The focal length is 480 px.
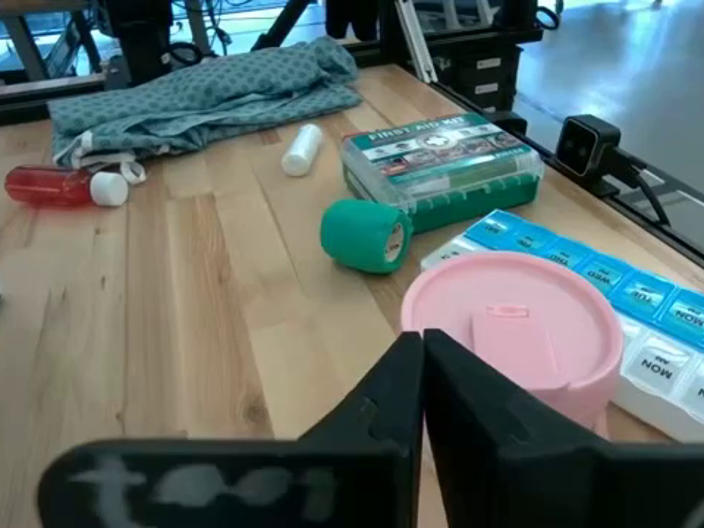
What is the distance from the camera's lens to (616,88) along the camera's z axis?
9.555ft

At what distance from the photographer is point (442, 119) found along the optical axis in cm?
45.2

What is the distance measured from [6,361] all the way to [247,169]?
0.896 ft

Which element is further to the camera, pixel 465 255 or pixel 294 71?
pixel 294 71

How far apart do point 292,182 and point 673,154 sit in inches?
96.97

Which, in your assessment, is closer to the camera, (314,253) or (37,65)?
(314,253)

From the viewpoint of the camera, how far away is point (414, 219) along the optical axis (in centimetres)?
37.0

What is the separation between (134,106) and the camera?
0.570 metres

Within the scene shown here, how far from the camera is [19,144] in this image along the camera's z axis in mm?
599

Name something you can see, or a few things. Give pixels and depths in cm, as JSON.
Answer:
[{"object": "green first-aid box", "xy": [442, 162], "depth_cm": 38.7}, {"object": "teal roll", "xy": [364, 235], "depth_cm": 33.4}, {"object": "light-blue pill organizer", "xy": [644, 326], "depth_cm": 25.2}]

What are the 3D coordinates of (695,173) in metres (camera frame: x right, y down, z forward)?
(1.603, -0.421, 2.097)

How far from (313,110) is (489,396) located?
0.574 metres

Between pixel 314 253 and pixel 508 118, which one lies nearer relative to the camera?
pixel 314 253

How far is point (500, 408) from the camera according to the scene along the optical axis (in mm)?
67

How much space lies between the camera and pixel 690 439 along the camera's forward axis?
0.220m

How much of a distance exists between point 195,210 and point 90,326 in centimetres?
14.9

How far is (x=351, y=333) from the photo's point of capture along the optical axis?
0.310 metres

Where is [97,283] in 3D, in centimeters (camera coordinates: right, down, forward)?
(-19.3, 1.5, 37.3)
